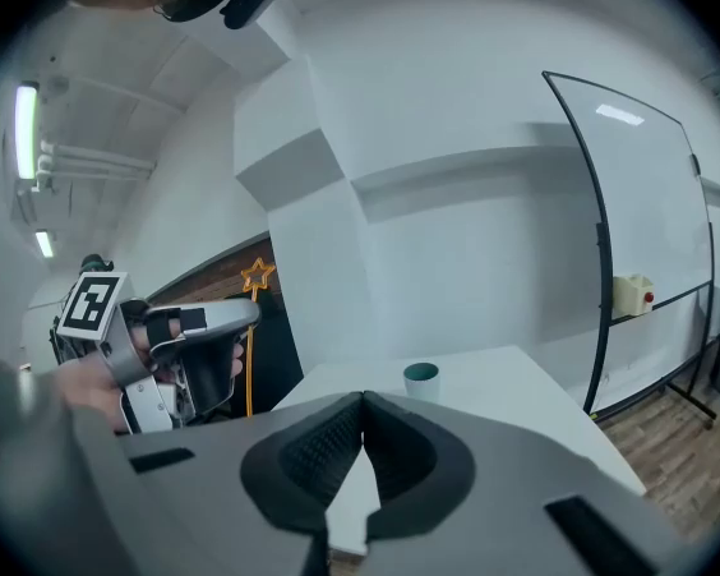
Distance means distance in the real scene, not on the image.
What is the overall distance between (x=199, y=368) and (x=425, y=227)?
2.760 ft

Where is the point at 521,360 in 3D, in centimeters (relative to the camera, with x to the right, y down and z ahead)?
(49.9, 21.8, 46.2)

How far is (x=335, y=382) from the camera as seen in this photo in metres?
0.602

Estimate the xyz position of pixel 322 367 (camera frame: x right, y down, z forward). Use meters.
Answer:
(-0.156, 0.324, 0.744)

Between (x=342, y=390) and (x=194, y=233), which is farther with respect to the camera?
(x=194, y=233)

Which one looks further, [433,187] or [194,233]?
[194,233]

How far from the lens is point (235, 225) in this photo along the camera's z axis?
950mm

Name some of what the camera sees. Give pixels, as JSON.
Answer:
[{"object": "stand", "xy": [650, 217]}, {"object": "cup", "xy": [420, 378]}]

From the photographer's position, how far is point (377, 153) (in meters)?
0.657

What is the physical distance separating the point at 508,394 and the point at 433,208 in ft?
2.374

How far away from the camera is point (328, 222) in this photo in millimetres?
721

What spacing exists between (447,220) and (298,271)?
664mm

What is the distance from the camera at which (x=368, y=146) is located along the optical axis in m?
0.662

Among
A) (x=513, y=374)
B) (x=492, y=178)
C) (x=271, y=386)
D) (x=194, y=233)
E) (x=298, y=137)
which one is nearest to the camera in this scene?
(x=513, y=374)

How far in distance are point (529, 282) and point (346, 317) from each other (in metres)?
0.795

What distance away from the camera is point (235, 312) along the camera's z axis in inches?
6.60

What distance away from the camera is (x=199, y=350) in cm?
14.6

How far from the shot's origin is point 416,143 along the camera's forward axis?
611 millimetres
